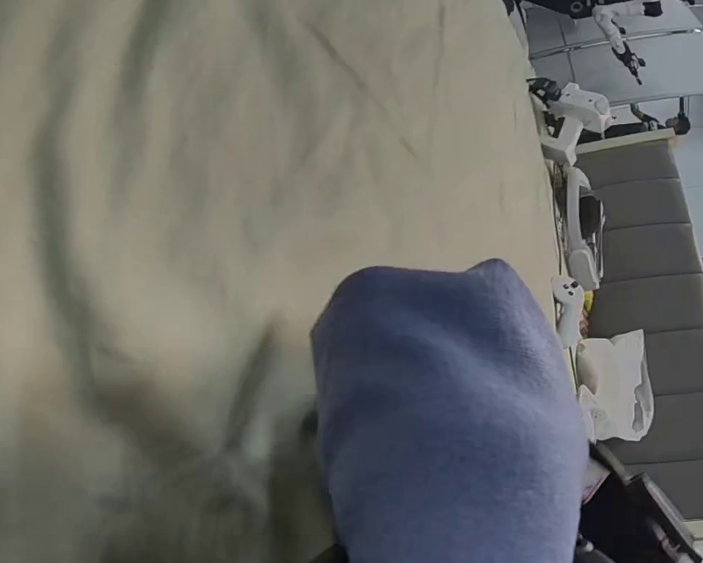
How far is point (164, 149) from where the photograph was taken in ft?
0.395

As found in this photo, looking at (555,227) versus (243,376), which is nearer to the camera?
(243,376)

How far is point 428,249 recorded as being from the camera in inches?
10.31

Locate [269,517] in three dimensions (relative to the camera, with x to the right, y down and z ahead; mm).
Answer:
(-31, 76, 124)

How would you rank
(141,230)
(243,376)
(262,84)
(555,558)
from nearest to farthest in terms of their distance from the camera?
(555,558) < (141,230) < (243,376) < (262,84)

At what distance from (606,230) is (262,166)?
113.0 cm

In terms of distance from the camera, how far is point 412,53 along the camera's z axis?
288 mm

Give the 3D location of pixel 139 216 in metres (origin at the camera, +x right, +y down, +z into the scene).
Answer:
(-0.061, -0.020, 0.112)

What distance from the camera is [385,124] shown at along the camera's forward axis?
23.8 cm

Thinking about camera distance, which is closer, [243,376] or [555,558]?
[555,558]

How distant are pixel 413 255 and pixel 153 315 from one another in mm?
163

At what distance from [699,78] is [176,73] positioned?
327.5cm

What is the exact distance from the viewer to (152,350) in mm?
108

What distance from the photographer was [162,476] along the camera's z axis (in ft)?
0.327

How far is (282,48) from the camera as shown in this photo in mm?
170

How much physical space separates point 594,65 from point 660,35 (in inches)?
27.30

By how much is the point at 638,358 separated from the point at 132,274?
996 millimetres

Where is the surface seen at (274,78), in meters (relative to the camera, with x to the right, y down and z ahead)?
(-0.036, -0.084, 0.165)

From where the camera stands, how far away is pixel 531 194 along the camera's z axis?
1.959 feet

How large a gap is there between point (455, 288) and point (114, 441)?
9.2 centimetres

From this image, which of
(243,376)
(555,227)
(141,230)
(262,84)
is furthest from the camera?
(555,227)

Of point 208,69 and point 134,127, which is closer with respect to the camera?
point 134,127

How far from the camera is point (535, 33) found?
3240mm
